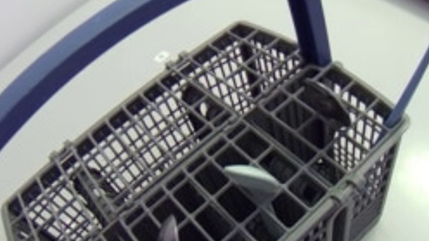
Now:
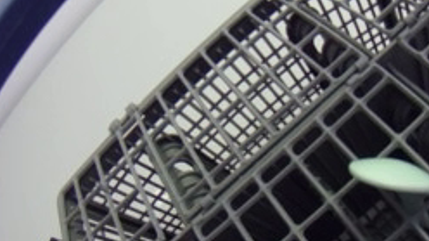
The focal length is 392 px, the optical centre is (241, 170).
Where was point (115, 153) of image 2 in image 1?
[51, 176]
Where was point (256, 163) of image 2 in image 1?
[164, 178]
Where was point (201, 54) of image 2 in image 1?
[123, 109]
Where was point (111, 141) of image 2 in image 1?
[50, 166]
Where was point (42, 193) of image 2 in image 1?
out of view
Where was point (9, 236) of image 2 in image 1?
out of view
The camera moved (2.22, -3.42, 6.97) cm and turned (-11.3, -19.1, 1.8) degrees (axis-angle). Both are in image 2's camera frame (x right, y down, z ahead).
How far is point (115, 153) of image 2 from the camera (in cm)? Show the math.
Match in image 1: (51, 176)
Lens distortion: too large to triangulate
Estimated depth ≈ 18.9 cm
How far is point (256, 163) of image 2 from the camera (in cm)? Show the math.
Match in image 1: (164, 178)
Lens distortion: small
Corrected for the turn = (164, 178) rotated by (11.3, 19.1, -1.8) degrees = (295, 100)
Disparity in y = 100 - 163 = -63 px
Pixels from centre = 100 - 170 = -70 px
Depth = (focal length * move down - pixels from centre * move ahead) / disparity = (392 * (-3.42) - (-70) * 6.97) / (-63) = (-1340.64 - (-487.9)) / (-63) = -852.74 / (-63) = 13.5 cm
